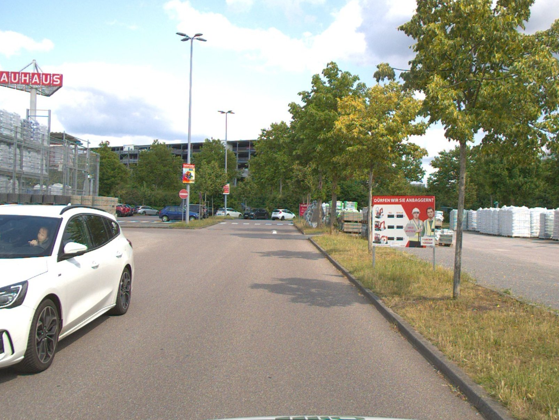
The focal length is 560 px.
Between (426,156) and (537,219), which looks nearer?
(426,156)

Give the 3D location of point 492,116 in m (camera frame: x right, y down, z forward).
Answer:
(2.86, -1.20, 7.52)

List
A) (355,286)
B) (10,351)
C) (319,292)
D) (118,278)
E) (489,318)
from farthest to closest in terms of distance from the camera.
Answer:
(355,286)
(319,292)
(118,278)
(489,318)
(10,351)

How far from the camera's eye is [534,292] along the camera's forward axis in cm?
1000

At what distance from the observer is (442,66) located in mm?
8454

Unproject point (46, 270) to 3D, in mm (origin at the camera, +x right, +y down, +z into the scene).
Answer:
(-2262, 561, 5529)

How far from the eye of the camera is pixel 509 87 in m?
7.12

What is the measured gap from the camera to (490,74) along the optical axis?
7922 millimetres

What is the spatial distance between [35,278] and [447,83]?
5730mm

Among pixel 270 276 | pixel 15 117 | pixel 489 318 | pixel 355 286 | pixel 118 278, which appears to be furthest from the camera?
pixel 15 117

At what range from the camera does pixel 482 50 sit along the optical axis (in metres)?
7.66

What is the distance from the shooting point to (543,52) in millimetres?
7731

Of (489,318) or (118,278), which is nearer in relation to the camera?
(489,318)

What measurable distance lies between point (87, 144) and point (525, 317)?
27.3 metres

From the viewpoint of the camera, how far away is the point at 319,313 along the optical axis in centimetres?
825

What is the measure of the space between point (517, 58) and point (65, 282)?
674 centimetres

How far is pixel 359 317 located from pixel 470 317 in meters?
1.50

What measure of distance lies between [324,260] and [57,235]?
10627 millimetres

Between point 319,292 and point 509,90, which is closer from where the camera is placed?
point 509,90

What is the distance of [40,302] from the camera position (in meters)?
5.18

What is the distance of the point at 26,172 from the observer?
23.1 m

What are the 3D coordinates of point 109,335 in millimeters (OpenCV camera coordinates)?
(-2031, 1423, 6774)

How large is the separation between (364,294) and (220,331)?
12.2ft
